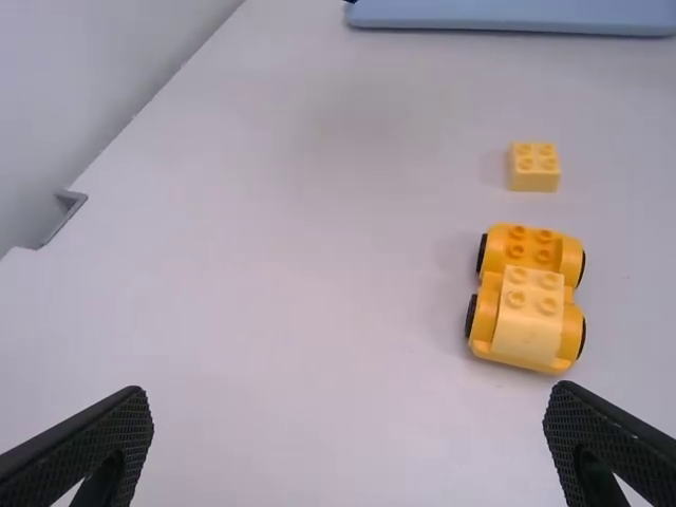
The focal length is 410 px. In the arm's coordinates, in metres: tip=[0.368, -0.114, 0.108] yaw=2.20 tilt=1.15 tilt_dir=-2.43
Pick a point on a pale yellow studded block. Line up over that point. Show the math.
Pale yellow studded block: at (533, 161)
Going straight down, the gripper lands at: (401, 505)
Gap right in the picture ≈ 0.119 m
Gap up in the picture ≈ 0.220 m
Picture right, in the arm's axes = (cos(yaw), sin(yaw)) = (cos(2.20), sin(2.20)) = (-0.589, 0.808)
Picture up, in the arm's axes = (-sin(yaw), cos(yaw)) = (-0.808, -0.589)
Move = gap right * picture right + gap up * picture up = 0.119 * (-0.589, 0.808) + 0.220 * (-0.808, -0.589) = (-0.248, -0.033) m
Target = tip + move = (0.368, -0.114) + (-0.248, -0.033) = (0.120, -0.147) m
Distance to move = sqrt((-0.248)^2 + (-0.033)^2) = 0.250 m
Lined up to begin with (within 0.02 m)? 0.250 >= 0.02, so no
